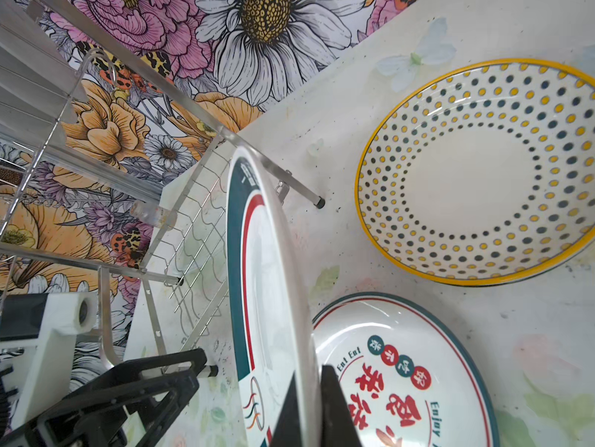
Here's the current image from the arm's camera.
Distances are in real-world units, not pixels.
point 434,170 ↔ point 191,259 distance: 511 mm
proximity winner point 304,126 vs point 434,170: point 434,170
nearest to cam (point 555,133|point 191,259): point 555,133
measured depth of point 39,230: 618 mm
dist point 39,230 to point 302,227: 638 mm
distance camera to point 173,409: 184 mm
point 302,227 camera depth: 401 mm
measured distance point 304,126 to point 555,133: 362 mm
